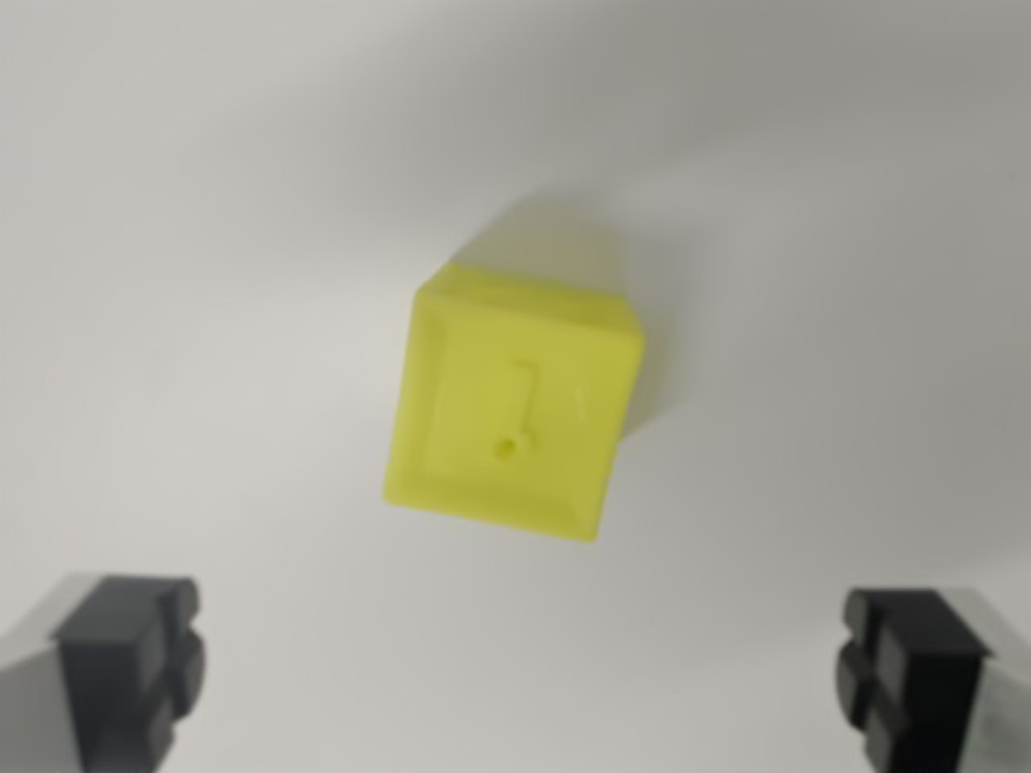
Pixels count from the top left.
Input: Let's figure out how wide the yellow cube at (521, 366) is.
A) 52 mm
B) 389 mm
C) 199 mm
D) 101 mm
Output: A
